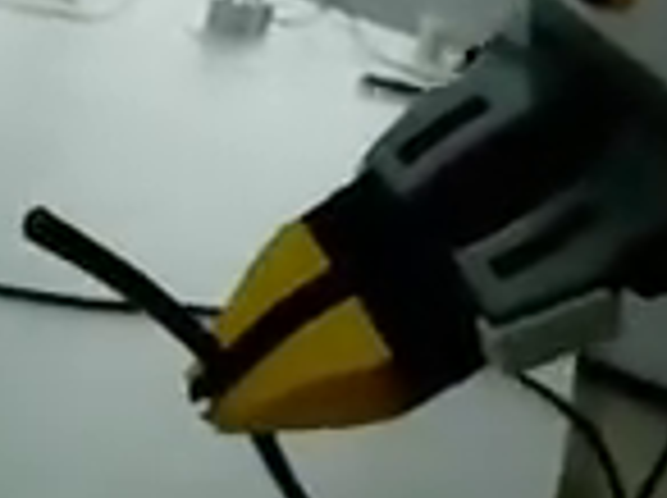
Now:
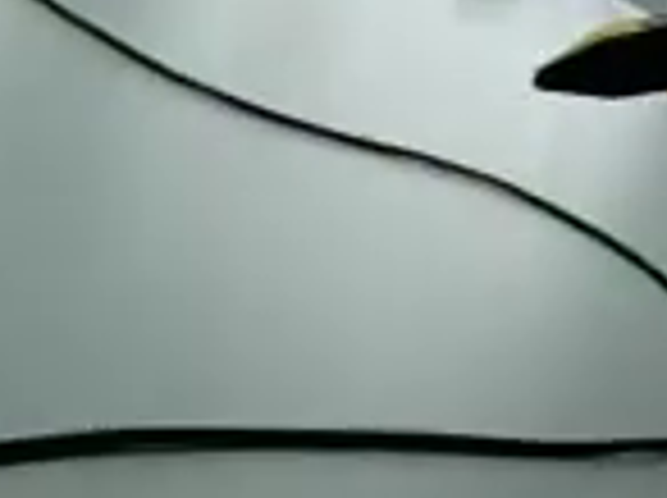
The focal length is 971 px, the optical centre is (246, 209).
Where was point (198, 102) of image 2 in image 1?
out of view
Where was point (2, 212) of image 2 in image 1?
out of view
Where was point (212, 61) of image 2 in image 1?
out of view
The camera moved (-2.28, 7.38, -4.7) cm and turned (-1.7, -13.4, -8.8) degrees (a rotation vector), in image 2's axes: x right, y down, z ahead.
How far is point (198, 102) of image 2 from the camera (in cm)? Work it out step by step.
Match in image 1: out of view, so can't triangulate
Depth ≈ 63.1 cm
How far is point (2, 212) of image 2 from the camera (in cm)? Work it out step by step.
Match in image 1: out of view, so can't triangulate
Depth ≈ 43.8 cm
